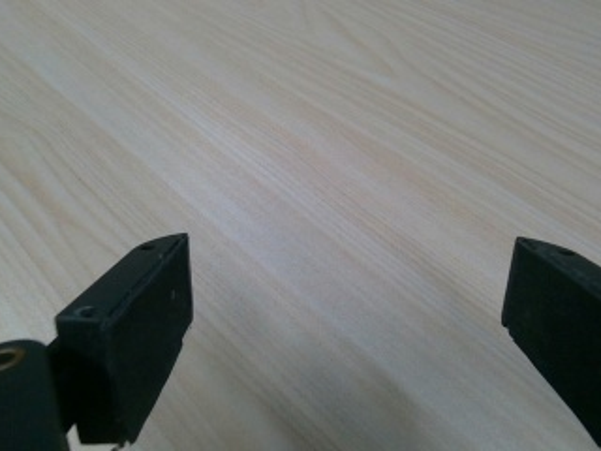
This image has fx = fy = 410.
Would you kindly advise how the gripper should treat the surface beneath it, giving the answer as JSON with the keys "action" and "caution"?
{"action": "approach slowly and touch down gently", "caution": "avoid dragging the fingertips, as they could scratch the surface"}
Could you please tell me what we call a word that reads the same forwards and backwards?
A palindrome.
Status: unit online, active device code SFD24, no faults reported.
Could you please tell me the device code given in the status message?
The device code in the status message is SFD24.
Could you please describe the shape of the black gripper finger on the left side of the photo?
It is a blocky, roughly rectangular shape with flat faces and straight edges.
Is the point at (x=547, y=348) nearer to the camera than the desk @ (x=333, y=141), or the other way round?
point at (x=547, y=348)
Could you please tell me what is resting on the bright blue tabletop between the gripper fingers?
The surface is actually a pale, light wood-grain colour rather than bright blue, and nothing is resting on it between the fingers.
